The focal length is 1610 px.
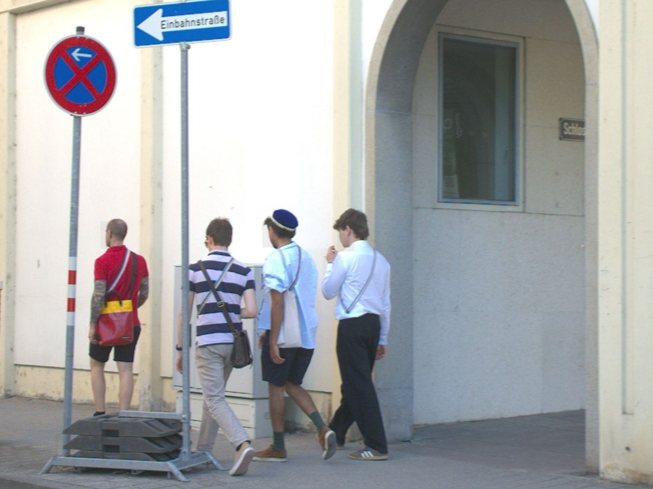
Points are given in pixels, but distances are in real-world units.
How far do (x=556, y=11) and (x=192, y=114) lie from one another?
342 cm

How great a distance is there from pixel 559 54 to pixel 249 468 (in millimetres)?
5398

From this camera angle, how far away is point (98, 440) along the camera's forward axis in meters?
13.2

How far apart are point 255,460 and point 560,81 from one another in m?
5.30

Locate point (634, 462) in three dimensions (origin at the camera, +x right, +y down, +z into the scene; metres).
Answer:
(2.00, 1.41, 10.51)

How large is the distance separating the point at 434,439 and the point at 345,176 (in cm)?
220

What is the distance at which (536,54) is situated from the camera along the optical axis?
1441 cm

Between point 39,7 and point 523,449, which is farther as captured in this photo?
point 39,7

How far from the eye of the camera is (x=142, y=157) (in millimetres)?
15334

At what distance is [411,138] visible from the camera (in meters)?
12.7

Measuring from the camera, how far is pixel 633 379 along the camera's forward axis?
10553 millimetres

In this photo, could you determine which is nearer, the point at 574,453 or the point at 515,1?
the point at 574,453

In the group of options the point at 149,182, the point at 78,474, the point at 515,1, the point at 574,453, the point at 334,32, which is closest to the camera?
the point at 78,474

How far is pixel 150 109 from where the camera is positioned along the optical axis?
15.1 metres

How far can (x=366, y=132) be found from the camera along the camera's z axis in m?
12.7

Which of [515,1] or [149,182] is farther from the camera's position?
[149,182]

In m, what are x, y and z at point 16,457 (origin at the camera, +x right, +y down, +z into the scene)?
(-2.40, 1.64, 12.37)

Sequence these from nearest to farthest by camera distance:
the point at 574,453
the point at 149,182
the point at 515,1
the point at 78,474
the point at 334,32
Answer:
the point at 78,474, the point at 574,453, the point at 334,32, the point at 515,1, the point at 149,182

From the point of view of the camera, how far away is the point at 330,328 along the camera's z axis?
1152cm

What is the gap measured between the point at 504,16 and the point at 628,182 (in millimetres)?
3920

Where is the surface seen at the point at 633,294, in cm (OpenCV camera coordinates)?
(200, 33, 1056)

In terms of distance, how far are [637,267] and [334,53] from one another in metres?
3.73

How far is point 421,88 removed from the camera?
41.9 ft
